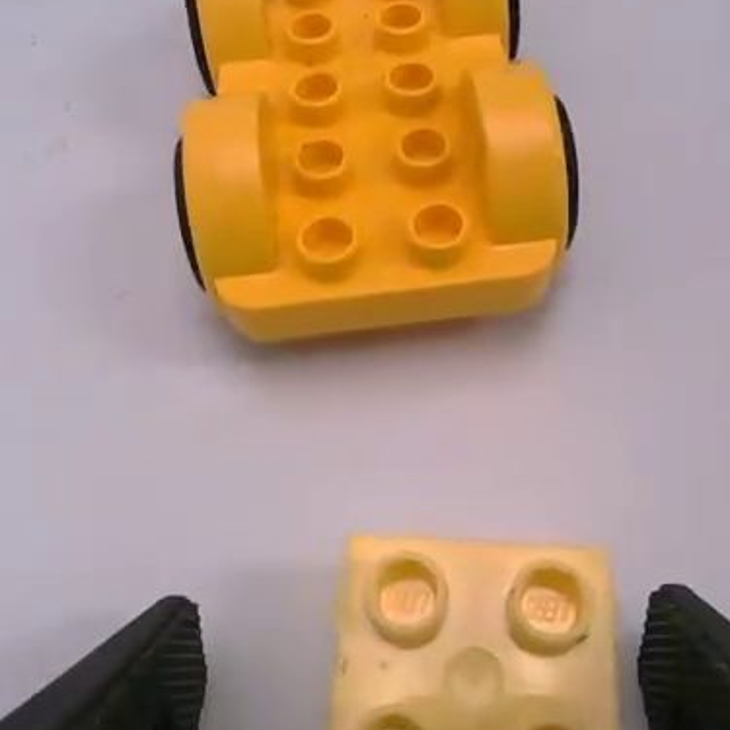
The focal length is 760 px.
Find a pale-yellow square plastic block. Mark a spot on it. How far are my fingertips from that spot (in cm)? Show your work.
Where the fingertips would meet: pixel (425, 633), depth: about 9.5 cm
Pale-yellow square plastic block: pixel (474, 711), depth: about 8.2 cm
Forward = object depth - fingertip depth = 8.2 - 9.5 = -1.3 cm
Right of the fingertips: about 0.5 cm
Down from the fingertips: about 0.4 cm
Total distance = sqrt(forward^2 + right^2 + down^2) = sqrt((-1.3)^2 + 0.5^2 + 0.4^2) = 1.4 cm
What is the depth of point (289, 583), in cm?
11.0
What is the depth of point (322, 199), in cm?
11.8
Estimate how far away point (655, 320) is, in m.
0.13
